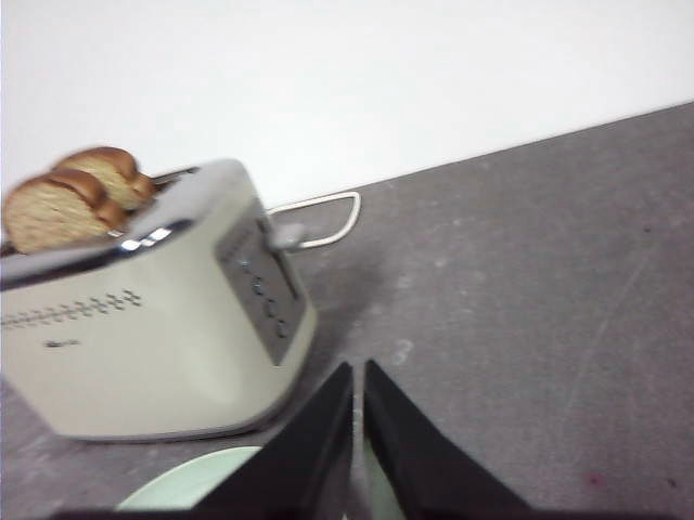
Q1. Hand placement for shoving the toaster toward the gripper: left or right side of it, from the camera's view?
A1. left

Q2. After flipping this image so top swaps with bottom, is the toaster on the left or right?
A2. left

